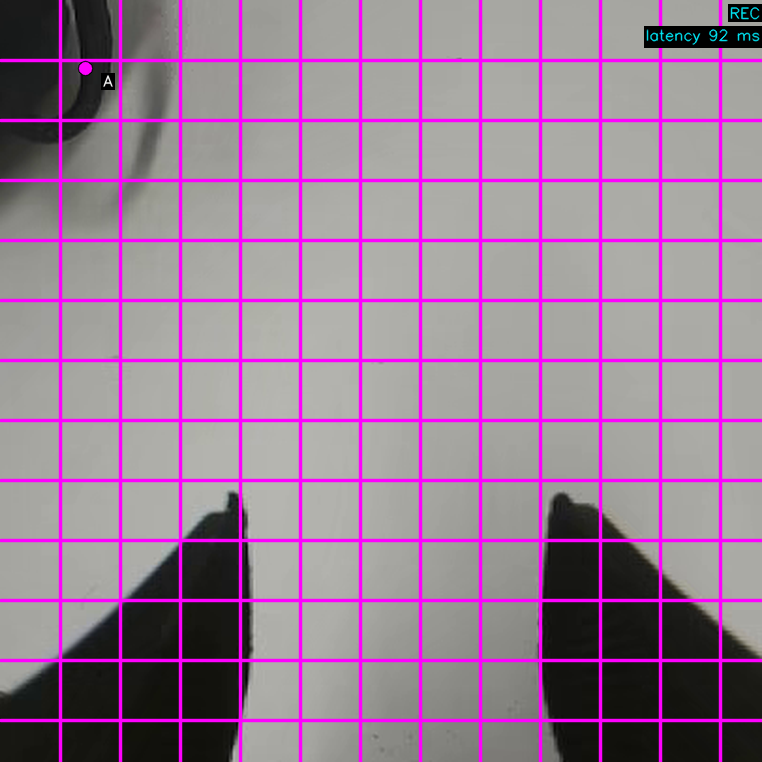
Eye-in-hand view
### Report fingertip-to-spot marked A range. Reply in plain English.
The gap is 349 mm.

